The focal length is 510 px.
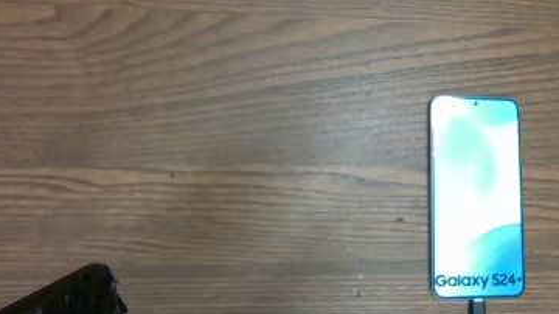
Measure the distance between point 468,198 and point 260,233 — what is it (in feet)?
0.541

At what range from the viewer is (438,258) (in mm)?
385

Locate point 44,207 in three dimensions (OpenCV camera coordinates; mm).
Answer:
(-167, 35, 401)

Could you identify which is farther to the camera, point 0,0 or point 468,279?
point 0,0

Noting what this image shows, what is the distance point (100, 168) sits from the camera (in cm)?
40.2

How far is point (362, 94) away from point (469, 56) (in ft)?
0.323

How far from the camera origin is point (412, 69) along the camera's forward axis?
0.402 m

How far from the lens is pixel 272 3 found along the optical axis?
0.409m

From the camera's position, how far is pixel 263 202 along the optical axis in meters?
0.398

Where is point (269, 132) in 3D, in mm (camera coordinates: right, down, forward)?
(-6, -19, 401)

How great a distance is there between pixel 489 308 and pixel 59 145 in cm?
35.2

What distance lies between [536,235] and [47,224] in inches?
14.76

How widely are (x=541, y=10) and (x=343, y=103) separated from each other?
19.6 cm

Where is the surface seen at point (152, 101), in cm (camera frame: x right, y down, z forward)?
(-9.4, -4.3, 40.5)

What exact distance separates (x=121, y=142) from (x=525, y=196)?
32.2 centimetres

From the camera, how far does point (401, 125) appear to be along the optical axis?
0.399m

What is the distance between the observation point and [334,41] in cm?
40.6

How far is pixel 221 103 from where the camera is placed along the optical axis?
0.404 m

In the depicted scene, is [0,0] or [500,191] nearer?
[500,191]

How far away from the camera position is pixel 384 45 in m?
0.404
